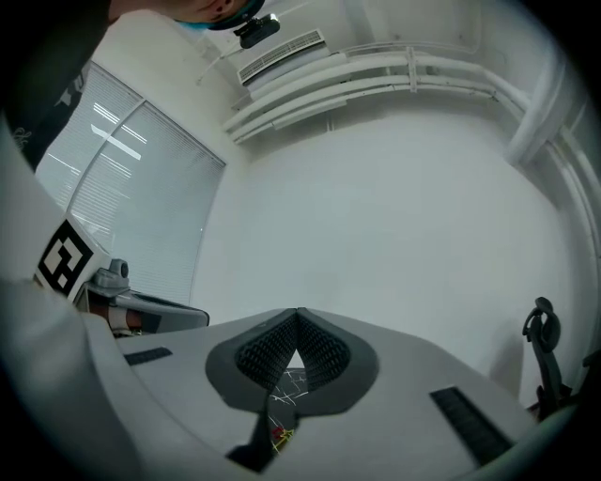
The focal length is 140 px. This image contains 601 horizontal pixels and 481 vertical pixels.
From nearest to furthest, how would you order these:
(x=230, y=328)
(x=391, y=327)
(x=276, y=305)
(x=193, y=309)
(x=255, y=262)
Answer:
(x=230, y=328) → (x=193, y=309) → (x=391, y=327) → (x=276, y=305) → (x=255, y=262)

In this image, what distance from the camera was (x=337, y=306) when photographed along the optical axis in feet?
2.531

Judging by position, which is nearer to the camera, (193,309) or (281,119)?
(193,309)

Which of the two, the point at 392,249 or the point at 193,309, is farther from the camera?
the point at 392,249

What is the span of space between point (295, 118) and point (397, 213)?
136.0 centimetres

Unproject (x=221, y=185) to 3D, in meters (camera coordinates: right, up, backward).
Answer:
(-0.830, 0.564, -1.334)

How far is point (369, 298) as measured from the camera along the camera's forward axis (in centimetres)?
71.6

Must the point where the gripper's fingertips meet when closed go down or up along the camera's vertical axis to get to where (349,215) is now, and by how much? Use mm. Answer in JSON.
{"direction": "up", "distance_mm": 208}

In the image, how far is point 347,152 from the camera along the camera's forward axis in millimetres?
1069

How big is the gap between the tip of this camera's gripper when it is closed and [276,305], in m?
0.910

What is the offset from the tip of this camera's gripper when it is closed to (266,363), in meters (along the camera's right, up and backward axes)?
(-0.012, -0.017, 0.043)

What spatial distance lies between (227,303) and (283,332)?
3.789ft

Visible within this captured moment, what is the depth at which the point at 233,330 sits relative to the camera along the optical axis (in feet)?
0.212

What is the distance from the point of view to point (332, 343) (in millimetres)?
63

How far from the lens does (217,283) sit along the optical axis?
41.32 inches

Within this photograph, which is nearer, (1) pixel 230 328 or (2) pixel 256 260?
(1) pixel 230 328

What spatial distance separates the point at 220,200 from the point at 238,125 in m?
0.971

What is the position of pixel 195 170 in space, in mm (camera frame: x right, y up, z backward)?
(-985, 649, -1090)

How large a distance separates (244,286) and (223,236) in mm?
524

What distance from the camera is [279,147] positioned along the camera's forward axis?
1.510 metres

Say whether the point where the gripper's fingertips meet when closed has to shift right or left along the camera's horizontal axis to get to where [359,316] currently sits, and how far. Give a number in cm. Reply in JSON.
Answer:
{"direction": "right", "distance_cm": 34.1}

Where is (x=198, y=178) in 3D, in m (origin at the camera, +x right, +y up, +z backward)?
(-0.966, 0.582, -1.125)

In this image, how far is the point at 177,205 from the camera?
3.132 feet

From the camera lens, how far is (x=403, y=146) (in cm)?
86.5

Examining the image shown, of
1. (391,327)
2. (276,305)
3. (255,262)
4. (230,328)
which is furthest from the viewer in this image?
(255,262)

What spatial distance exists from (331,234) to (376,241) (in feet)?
0.926

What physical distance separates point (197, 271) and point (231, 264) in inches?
13.26
